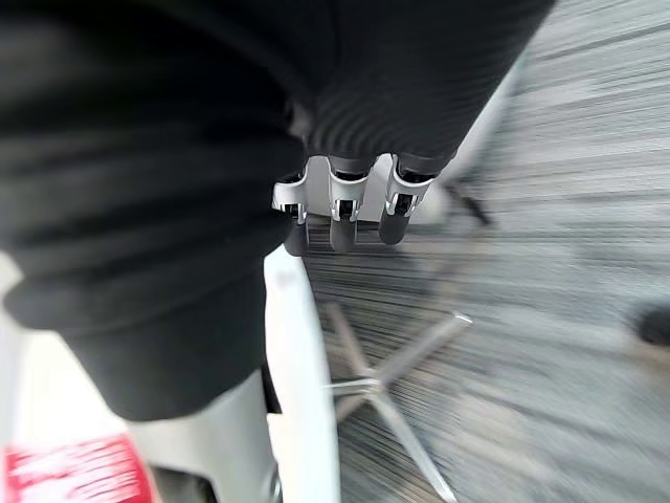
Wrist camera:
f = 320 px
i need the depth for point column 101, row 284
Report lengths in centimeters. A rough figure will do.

5 cm

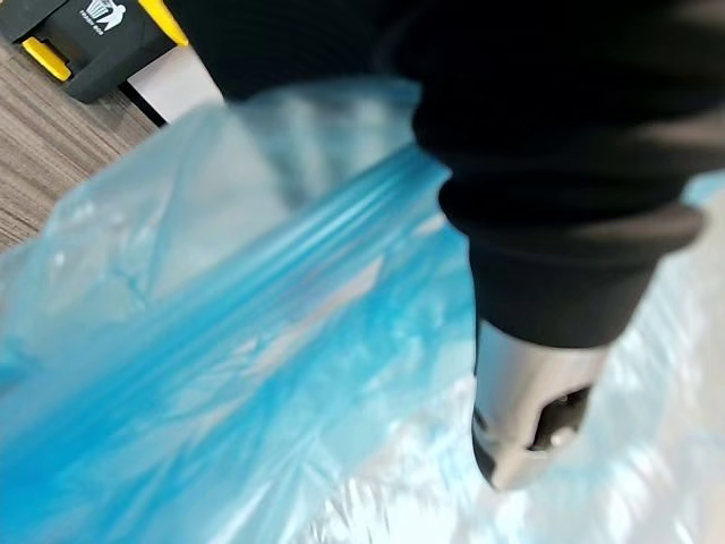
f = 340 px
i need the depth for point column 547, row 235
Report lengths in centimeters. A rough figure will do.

8 cm

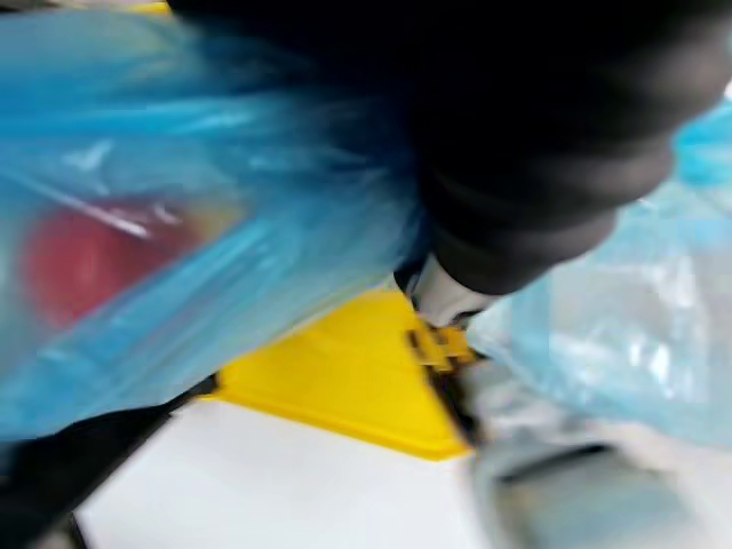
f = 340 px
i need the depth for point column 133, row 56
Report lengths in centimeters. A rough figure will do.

6 cm

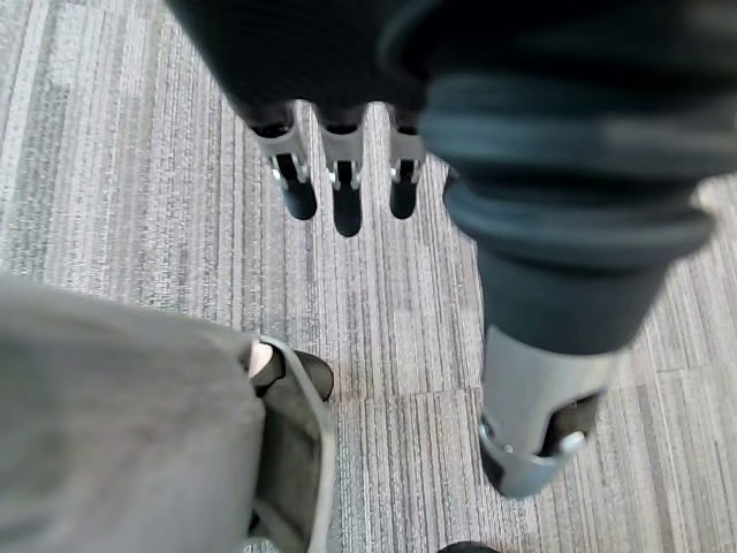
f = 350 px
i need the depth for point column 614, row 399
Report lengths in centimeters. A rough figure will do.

56 cm

